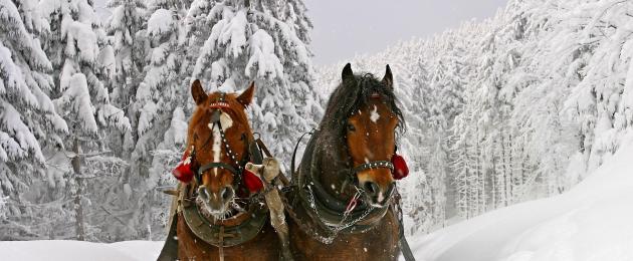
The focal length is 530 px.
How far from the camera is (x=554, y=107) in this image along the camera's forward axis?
22359mm

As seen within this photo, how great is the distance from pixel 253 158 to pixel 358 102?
1.05 meters

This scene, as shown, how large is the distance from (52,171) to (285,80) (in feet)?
25.3

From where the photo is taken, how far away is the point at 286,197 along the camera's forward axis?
16.4 ft

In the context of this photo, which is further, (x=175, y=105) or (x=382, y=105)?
(x=175, y=105)

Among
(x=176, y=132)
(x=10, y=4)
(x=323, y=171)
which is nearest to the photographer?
(x=323, y=171)

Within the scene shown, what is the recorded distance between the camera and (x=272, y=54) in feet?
51.0

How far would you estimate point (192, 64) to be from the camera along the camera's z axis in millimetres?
19172

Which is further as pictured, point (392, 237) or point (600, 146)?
point (600, 146)

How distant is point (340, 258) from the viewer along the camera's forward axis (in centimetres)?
430

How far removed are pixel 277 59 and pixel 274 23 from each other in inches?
56.9

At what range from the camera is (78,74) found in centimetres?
1586

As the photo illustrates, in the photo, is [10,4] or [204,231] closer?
[204,231]

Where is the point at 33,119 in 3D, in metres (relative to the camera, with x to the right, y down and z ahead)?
(-8.00, -0.30, 14.88)

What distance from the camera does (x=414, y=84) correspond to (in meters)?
42.9

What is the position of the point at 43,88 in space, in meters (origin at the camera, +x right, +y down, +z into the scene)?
(-7.69, -1.18, 14.83)

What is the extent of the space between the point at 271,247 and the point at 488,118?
33.2m

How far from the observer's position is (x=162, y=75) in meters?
19.2

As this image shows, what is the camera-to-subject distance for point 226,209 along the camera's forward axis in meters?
3.75

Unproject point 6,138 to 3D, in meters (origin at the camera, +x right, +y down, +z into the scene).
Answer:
(-7.64, 0.19, 12.97)

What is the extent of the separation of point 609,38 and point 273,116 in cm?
926

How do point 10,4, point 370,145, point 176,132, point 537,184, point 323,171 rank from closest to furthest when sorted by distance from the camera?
point 370,145 < point 323,171 < point 10,4 < point 176,132 < point 537,184

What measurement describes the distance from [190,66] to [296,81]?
13.3 ft
